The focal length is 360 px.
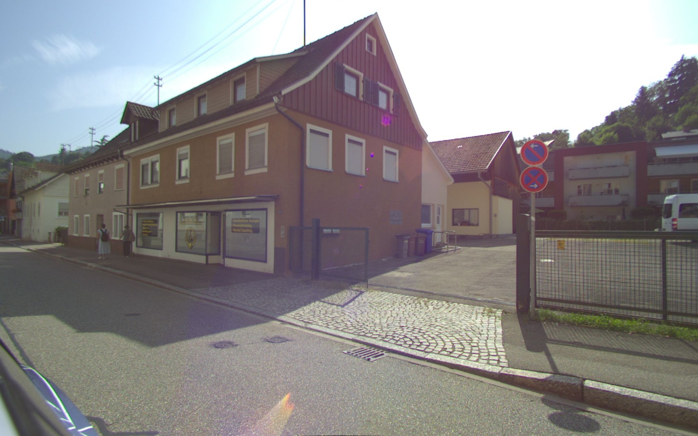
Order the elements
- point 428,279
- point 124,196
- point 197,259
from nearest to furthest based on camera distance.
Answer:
point 428,279
point 197,259
point 124,196

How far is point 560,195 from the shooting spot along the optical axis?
139 feet

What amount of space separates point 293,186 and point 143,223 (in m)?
10.9

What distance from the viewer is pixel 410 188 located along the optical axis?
16.6 metres

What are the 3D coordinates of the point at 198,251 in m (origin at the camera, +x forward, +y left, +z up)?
(14.66, 5.86, -1.38)

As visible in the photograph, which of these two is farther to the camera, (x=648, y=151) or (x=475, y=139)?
(x=648, y=151)

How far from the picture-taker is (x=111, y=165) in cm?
2143

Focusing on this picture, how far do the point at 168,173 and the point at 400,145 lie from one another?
10.4 m

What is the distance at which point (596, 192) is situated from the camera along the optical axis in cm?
4125

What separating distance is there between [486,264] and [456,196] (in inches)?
594

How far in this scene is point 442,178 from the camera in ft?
64.7

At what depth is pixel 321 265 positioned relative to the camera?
10097 mm

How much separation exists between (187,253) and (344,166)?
24.7ft

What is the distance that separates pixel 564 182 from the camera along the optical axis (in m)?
43.1

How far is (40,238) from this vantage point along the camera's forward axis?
35.2 m

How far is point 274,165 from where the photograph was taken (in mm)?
11394

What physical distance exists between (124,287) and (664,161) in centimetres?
4865

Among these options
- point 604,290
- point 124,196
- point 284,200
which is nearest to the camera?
point 604,290

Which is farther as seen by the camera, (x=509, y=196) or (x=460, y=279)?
(x=509, y=196)

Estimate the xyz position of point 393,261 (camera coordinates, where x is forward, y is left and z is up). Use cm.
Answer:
(1440, -199, -172)

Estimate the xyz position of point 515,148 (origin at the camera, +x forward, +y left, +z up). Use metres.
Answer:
(29.78, -14.09, 5.46)

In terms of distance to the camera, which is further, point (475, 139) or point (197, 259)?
point (475, 139)

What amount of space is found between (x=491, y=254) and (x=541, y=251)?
2.88 meters
